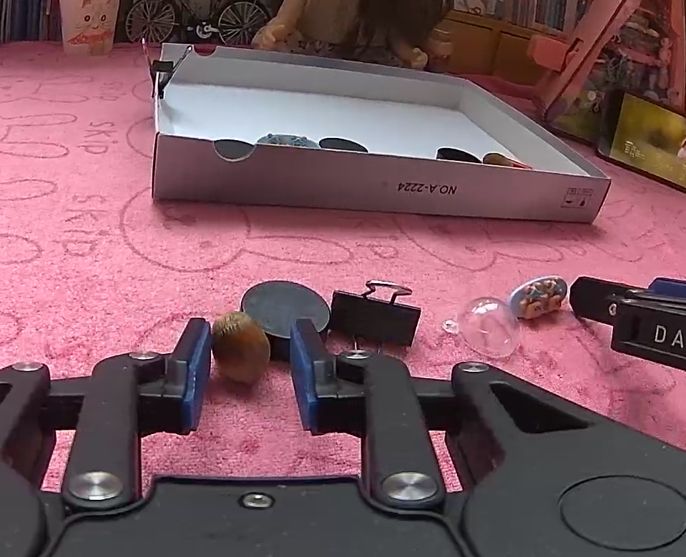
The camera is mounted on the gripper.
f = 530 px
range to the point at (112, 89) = 0.389 metres
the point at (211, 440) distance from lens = 0.153 metres
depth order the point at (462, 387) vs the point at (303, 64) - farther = the point at (303, 64)
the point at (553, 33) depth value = 0.713 metres
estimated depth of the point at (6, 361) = 0.150 metres
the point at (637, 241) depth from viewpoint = 0.352 metres
